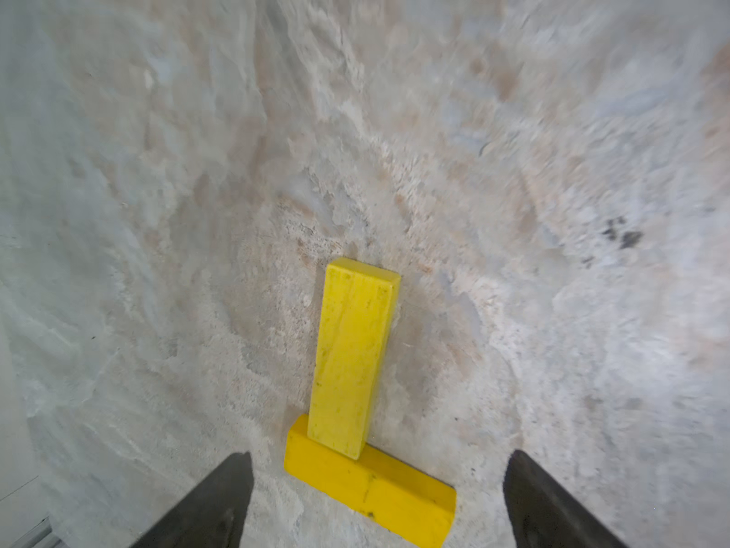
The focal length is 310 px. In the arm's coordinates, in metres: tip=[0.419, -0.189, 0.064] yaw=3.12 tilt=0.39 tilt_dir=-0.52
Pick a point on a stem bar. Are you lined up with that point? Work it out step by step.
Stem bar: at (353, 355)
Where the gripper would land: (412, 380)
Offset right in the picture ≈ -0.020 m
Offset up in the picture ≈ 0.016 m
Picture right, in the arm's axes = (cos(yaw), sin(yaw)) = (cos(3.12), sin(3.12)) = (-1.000, 0.022)
Picture up, in the arm's axes = (-sin(yaw), cos(yaw)) = (-0.022, -1.000)
Move = offset right * picture right + offset up * picture up = -0.020 * (-1.000, 0.022) + 0.016 * (-0.022, -1.000) = (0.020, -0.016) m
Goal = tip + move = (0.419, -0.189) + (0.020, -0.016) = (0.439, -0.205) m
Length of the move = sqrt(0.020^2 + (-0.016)^2) = 0.026 m
Lined up (within 0.02 m)? 0.026 >= 0.02, so no
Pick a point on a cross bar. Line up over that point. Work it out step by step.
Cross bar: at (369, 492)
Where the gripper would land: (412, 380)
Offset right in the picture ≈ -0.016 m
Offset up in the picture ≈ -0.051 m
Picture right, in the arm's axes = (cos(yaw), sin(yaw)) = (cos(3.12), sin(3.12)) = (-1.000, 0.022)
Picture up, in the arm's axes = (-sin(yaw), cos(yaw)) = (-0.022, -1.000)
Move = offset right * picture right + offset up * picture up = -0.016 * (-1.000, 0.022) + (-0.051) * (-0.022, -1.000) = (0.017, 0.051) m
Goal = tip + move = (0.419, -0.189) + (0.017, 0.051) = (0.436, -0.138) m
Length of the move = sqrt(0.017^2 + 0.051^2) = 0.054 m
Already lined up (within 0.02 m)? 0.054 >= 0.02, so no
